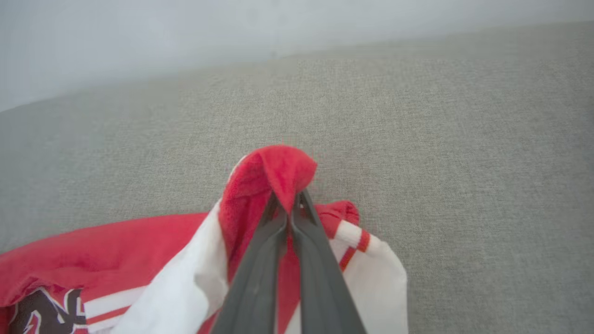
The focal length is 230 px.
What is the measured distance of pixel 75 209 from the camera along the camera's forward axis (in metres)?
0.20

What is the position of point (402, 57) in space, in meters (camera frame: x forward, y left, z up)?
(0.214, -0.101, 0.122)

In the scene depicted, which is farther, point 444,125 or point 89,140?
point 89,140

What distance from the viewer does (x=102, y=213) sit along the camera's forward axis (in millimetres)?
197

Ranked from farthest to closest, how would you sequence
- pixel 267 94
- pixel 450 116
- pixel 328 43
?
pixel 328 43
pixel 267 94
pixel 450 116

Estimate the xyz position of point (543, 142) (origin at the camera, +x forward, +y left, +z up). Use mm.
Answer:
(150, -174, 29)

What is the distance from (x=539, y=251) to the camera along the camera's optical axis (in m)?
0.12

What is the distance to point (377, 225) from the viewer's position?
5.82 inches

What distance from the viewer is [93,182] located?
0.22 m

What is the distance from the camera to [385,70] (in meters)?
0.21

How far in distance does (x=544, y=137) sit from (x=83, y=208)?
1.263 ft

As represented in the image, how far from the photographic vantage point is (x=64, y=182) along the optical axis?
22.6 centimetres

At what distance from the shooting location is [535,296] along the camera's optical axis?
0.383 ft

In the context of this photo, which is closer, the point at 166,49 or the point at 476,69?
the point at 476,69

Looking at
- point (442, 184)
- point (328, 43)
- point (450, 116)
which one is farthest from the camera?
point (328, 43)

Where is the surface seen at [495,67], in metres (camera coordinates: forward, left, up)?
(0.188, -0.172, 0.101)

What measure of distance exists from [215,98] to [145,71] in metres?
0.31

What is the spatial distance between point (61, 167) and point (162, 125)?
5.04 inches

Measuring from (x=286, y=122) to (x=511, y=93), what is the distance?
0.18 meters

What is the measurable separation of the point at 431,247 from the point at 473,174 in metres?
0.06

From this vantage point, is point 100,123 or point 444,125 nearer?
point 444,125

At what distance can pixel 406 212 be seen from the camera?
148mm

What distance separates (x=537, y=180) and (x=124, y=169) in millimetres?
335
